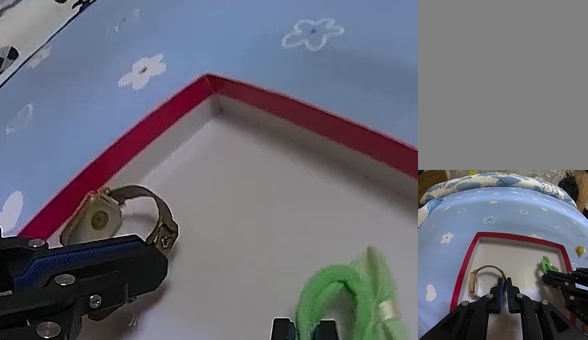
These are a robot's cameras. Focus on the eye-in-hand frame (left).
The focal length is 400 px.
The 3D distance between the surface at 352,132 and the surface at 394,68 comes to 2.9 inches.
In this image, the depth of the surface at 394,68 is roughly 8.0 inches.
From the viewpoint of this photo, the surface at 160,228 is 6.8 inches away.
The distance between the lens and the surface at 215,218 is 7.2 inches.
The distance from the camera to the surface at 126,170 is 8.6 inches.
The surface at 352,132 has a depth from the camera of 6.3 inches.
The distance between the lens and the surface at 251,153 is 7.9 inches.
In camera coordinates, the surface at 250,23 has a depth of 11.7 inches.
